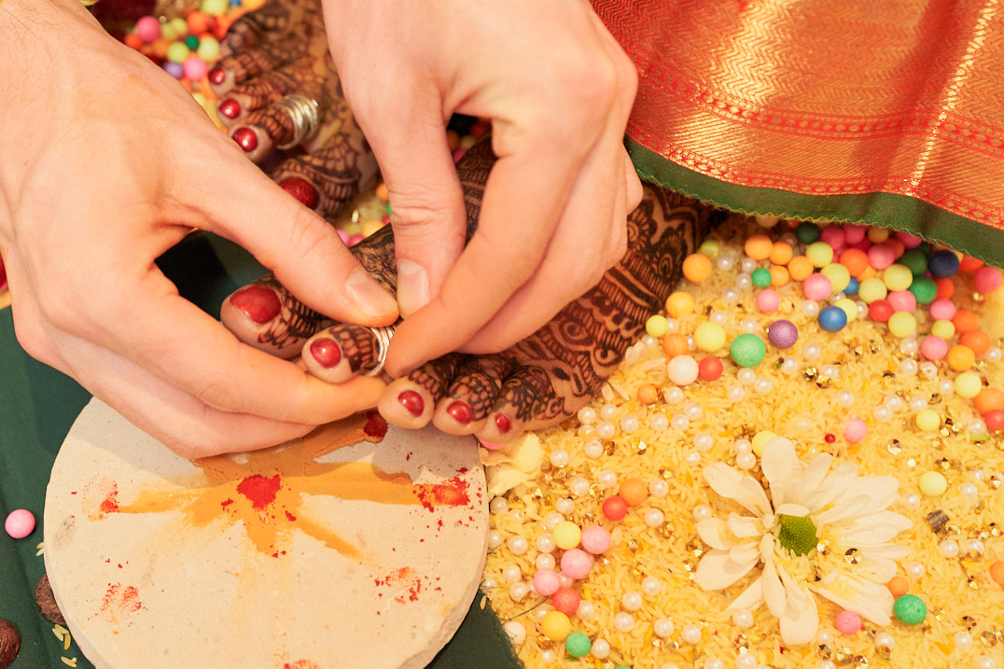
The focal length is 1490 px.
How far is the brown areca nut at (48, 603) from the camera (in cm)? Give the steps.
Endpoints: (43, 576), (63, 625)
Real size ~ 2.1 cm
Size in the image = sqrt((63 - 43)**2 + (625 - 576)**2) = 53 px
Distance from the camera = focal length * real size / size in the image = 1490 * 2.1 / 53 = 59.0 cm
